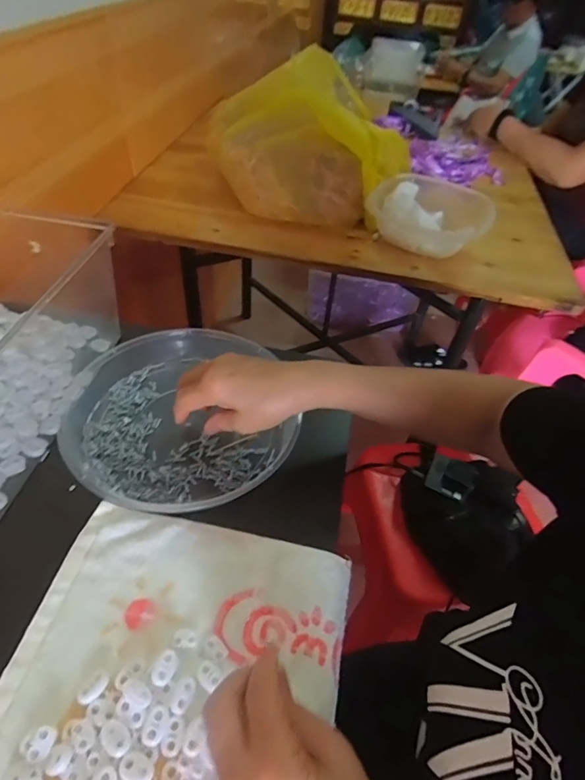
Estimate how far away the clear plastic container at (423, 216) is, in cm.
79.6
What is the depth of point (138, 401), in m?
0.43
